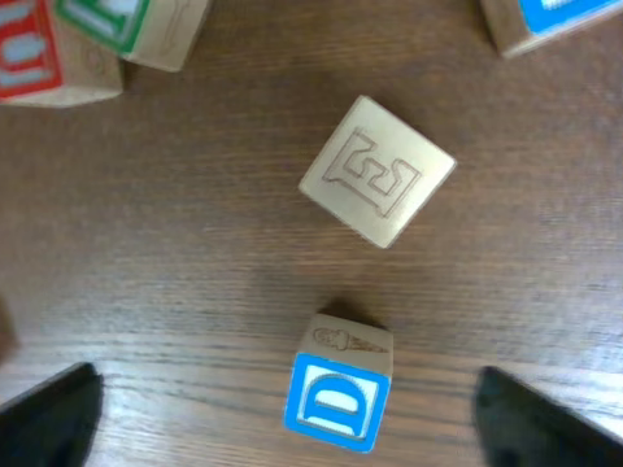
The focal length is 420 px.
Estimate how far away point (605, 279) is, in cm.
13.2
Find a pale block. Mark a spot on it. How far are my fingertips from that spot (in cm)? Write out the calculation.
Where the fingertips would meet: at (284, 386), depth ≈ 9.5 cm
Pale block: at (380, 169), depth ≈ 11.3 cm
Forward = object depth - fingertip depth = 11.3 - 9.5 = 1.8 cm
Right of the fingertips ≈ 2.6 cm
Down from the fingertips ≈ -5.2 cm
Total distance = √(forward² + right² + down²) = √(1.8² + 2.6² + (-5.2)²) = 6.1 cm
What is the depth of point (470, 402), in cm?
15.2
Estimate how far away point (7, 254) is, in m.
0.192
